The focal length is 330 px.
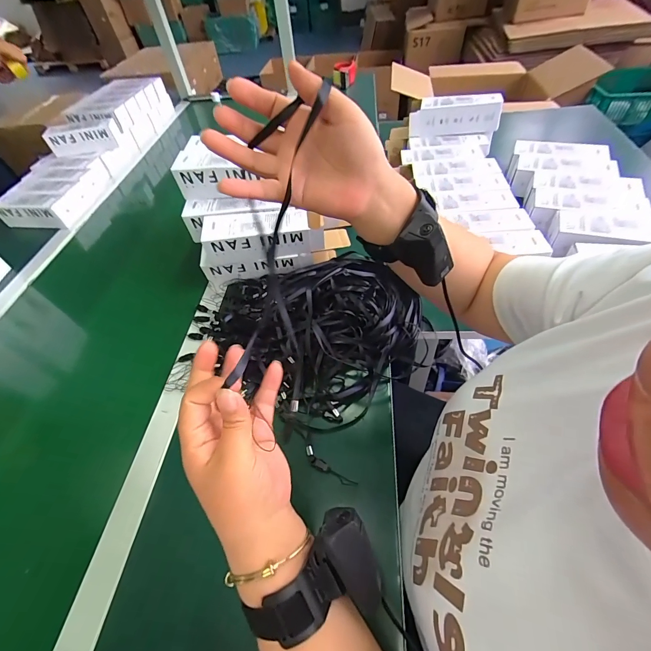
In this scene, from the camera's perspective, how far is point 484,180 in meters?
0.662

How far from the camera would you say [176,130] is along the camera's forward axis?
4.501 ft

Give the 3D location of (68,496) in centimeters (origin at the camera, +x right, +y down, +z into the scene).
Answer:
(-44.0, 29.3, 56.3)

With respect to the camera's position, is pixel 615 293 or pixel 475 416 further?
pixel 475 416

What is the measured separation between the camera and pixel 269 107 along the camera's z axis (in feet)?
0.885

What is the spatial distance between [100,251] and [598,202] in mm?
1215

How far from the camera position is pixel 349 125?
9.84 inches

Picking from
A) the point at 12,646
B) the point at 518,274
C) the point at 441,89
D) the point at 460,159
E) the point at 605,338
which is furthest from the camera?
the point at 441,89

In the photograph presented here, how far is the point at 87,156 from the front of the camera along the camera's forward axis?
37.24 inches

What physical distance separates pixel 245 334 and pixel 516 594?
43.1 cm

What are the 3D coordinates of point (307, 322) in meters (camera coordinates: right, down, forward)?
(-0.026, -0.005, 0.472)

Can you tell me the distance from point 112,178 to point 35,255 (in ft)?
1.154

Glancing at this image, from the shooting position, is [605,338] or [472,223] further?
[472,223]

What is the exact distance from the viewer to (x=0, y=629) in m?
0.426

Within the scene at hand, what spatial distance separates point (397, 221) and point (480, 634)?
28.7 centimetres

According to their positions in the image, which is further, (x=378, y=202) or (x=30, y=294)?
(x=30, y=294)

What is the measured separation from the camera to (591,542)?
0.165 metres

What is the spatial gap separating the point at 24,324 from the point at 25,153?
1.367 metres

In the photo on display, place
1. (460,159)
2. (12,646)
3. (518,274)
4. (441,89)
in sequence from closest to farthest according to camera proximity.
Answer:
(518,274) < (12,646) < (460,159) < (441,89)

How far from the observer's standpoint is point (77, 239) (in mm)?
870

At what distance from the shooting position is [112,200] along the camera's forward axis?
982 millimetres

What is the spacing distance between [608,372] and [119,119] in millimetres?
1350

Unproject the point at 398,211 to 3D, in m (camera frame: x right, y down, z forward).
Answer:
(0.064, -0.100, 0.288)
